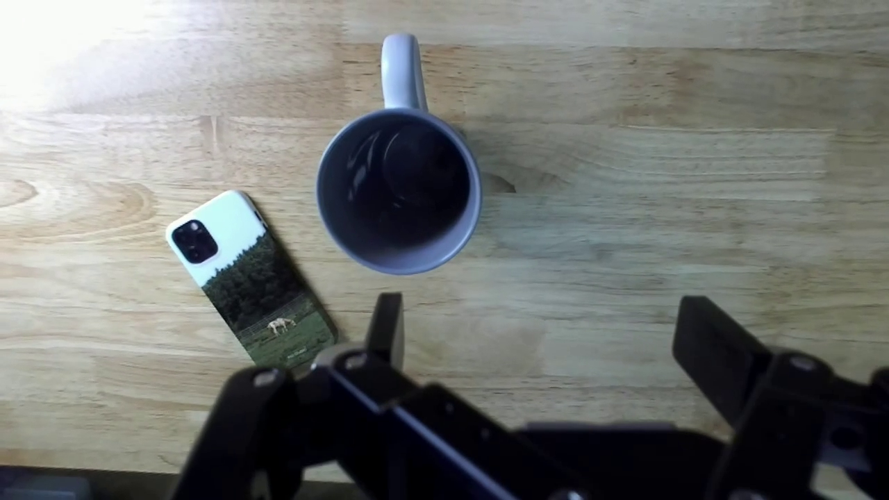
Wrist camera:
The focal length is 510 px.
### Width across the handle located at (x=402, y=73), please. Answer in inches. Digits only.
0.8

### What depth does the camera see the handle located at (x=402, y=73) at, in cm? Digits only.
25.8

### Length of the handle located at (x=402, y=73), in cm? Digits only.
3.8

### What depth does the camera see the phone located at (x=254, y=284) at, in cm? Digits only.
40.3

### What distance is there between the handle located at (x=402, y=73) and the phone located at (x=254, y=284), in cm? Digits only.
22.6

